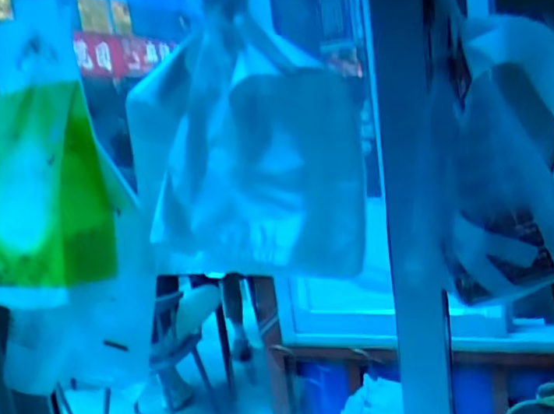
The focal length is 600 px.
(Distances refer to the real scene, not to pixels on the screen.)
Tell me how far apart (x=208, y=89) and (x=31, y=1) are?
0.791 feet

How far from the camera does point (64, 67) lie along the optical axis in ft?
2.120

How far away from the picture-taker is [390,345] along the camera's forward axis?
157.3cm

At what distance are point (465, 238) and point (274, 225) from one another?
0.162 metres

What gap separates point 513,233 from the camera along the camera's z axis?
19.62 inches

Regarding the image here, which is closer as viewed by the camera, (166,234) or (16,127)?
(166,234)

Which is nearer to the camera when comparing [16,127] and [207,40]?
[207,40]

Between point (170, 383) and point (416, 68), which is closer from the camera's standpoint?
point (416, 68)

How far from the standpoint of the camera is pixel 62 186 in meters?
0.604

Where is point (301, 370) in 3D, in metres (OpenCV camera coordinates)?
(0.066, 0.432, 1.566)

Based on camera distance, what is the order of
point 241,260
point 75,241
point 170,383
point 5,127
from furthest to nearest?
point 170,383 > point 5,127 > point 75,241 > point 241,260

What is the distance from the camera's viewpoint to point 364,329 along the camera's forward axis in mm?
1560

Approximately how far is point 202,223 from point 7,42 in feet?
1.069

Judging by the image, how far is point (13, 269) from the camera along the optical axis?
0.617m

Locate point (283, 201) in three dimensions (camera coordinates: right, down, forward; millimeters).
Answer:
(5, -4, 535)

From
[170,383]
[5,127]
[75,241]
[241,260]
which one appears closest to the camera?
[241,260]

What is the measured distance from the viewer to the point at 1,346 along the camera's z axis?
751mm

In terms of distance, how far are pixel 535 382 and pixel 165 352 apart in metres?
1.685

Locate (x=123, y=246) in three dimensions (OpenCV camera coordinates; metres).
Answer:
(-0.170, 0.043, 0.652)

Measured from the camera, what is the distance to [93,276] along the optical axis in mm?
627

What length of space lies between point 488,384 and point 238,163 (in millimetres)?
1082

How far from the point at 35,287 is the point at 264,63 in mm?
329

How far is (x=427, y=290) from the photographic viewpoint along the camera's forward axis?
546 millimetres
